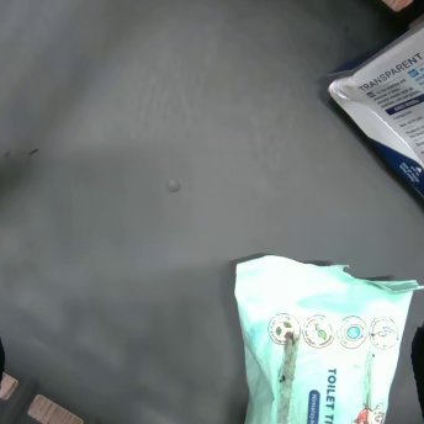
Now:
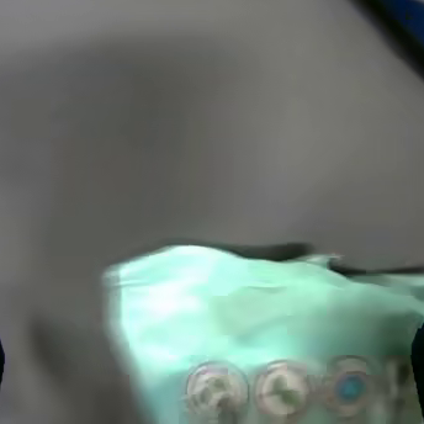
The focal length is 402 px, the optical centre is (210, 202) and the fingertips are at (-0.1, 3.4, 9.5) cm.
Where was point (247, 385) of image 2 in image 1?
[299, 326]
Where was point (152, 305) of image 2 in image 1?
[252, 284]
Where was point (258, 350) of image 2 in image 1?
[306, 309]
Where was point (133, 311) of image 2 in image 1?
[241, 286]
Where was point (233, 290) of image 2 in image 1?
[295, 279]
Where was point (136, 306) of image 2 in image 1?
[243, 284]
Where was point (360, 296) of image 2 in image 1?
[361, 286]
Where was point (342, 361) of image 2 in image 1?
[349, 318]
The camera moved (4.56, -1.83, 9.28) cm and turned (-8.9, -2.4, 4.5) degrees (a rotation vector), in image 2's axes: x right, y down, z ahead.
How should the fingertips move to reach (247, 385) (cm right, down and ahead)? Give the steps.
Same point in image 1: (299, 326)
Lens distortion: small
Without the rotation = (299, 326) rotated by (8.9, 2.4, -4.5) degrees = (320, 253)
Shift in y = 253 - 385 = -132 px
Pixels from centre = 253 - 202 = 51 px
Depth = (focal length * move down - pixels from centre * move ahead) / shift = (402 * (-1.83) - 51 * 9.28) / (-132) = (-735.66 - 473.28) / (-132) = -1208.94 / (-132) = 9.2 cm
Right of the camera = (x - centre x) * depth / focal length = (247 - 210) * 9.2 / 402 = 0.8 cm
Down from the camera = (y - centre y) * depth / focal length = (385 - 202) * 9.2 / 402 = 4.2 cm
Offset = (right, down, depth) - fingertips = (0.8, 4.2, 9.2) - (-0.1, 3.4, 9.5) = (0.9, 0.8, -0.3) cm
Would the fingertips close on that exact spot? yes
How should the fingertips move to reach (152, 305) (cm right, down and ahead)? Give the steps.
Same point in image 1: (252, 284)
Lens distortion: small
Without the rotation = (252, 284) rotated by (8.9, 2.4, -4.5) degrees = (272, 217)
Shift in x = 272 - 152 = 120 px
Pixels from centre = 272 - 210 = 62 px
Depth = (focal length * move right - pixels from centre * move ahead) / shift = (402 * 4.56 - 62 * 9.28) / 120 = (1833.12 - 575.36) / 120 = 1257.76 / 120 = 10.5 cm
Right of the camera = (x - centre x) * depth / focal length = (152 - 210) * 10.5 / 402 = -1.5 cm
Down from the camera = (y - centre y) * depth / focal length = (305 - 202) * 10.5 / 402 = 2.7 cm
Offset = (right, down, depth) - fingertips = (-1.5, 2.7, 10.5) - (-0.1, 3.4, 9.5) = (-1.4, -0.7, 1.0) cm
Would the fingertips close on that exact spot? maybe
